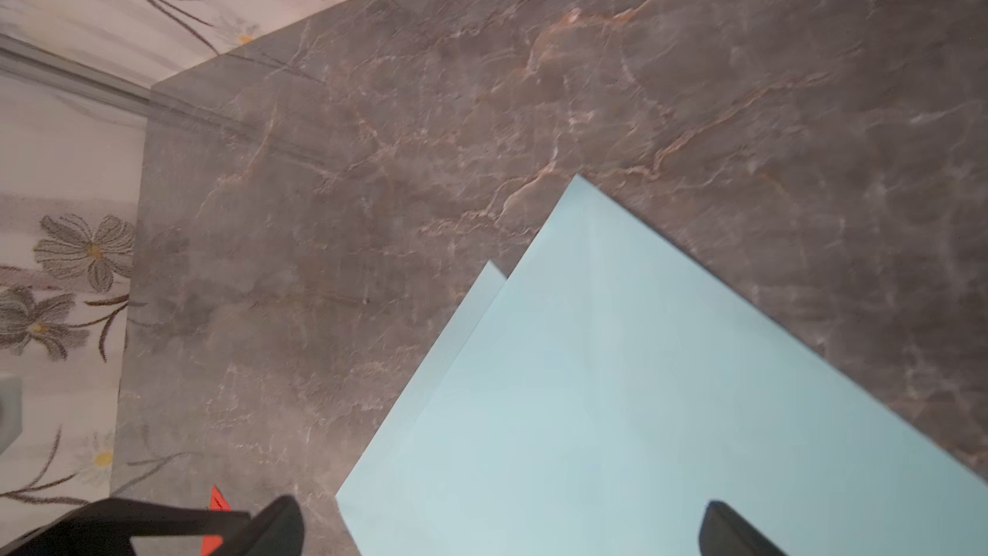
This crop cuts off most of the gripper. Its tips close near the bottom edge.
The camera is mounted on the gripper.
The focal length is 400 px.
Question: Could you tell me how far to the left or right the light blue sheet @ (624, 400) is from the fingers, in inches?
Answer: 2.0 in to the right

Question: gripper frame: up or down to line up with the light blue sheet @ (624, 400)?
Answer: down

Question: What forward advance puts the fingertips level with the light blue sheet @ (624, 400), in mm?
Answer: 67 mm

